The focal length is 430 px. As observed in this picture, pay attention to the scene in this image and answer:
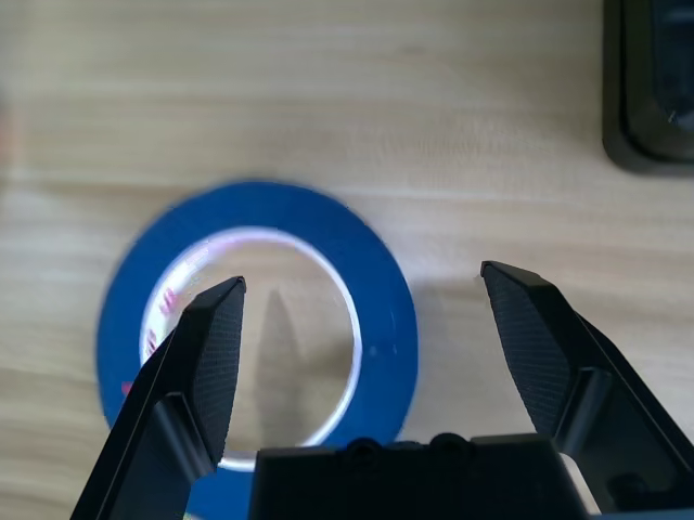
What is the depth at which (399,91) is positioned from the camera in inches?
6.97

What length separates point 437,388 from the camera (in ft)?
0.524

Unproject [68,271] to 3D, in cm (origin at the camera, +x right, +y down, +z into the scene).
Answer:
(-12.1, 0.5, 18.8)

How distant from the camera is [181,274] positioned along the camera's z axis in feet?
0.594

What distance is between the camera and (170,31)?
19.9 cm

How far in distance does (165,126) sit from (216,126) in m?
0.024

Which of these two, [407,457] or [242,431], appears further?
[242,431]

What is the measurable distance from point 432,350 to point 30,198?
19.0 cm

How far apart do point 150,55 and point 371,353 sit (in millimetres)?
169

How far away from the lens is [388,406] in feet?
0.510

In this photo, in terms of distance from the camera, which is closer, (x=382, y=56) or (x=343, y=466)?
(x=343, y=466)

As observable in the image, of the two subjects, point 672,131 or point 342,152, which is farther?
point 342,152

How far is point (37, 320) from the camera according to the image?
188 mm

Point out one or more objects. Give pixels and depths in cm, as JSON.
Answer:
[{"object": "tape roll", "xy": [326, 222], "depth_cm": 17.0}]

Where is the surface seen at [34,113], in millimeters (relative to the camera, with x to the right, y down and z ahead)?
(-146, -70, 201)

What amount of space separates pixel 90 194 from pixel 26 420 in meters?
0.102

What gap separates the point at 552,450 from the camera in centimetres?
6.3

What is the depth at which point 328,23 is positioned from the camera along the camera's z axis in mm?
186
